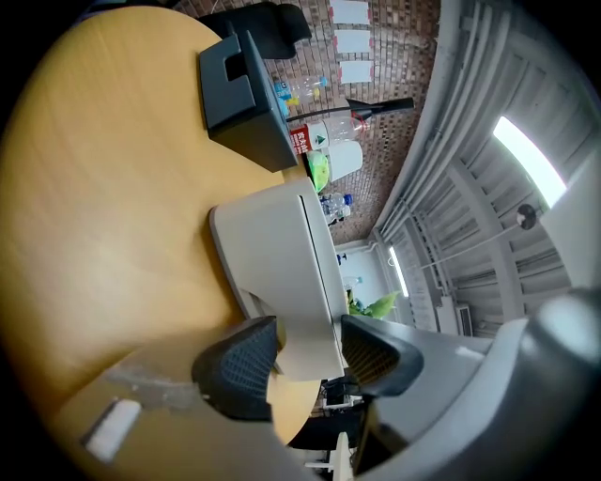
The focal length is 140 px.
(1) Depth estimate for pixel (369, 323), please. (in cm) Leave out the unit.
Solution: 7
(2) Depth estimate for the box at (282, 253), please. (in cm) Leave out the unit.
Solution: 9
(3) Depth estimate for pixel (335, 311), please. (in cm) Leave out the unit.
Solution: 10
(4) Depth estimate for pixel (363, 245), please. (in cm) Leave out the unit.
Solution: 355
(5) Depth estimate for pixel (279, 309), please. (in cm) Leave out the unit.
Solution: 10
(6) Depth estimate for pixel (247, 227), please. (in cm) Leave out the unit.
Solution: 9
